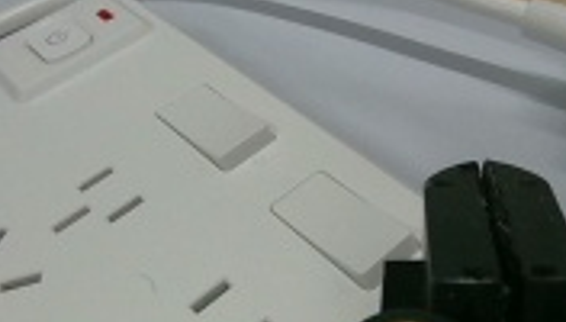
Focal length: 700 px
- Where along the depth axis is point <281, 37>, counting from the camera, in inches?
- 8.9 inches.
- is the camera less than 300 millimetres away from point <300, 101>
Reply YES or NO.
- YES.
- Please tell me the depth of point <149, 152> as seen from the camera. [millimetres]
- 161 millimetres.
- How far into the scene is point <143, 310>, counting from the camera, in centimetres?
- 13.2 centimetres.
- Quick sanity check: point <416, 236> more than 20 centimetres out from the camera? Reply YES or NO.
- NO.
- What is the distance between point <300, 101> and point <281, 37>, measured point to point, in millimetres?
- 33 millimetres.
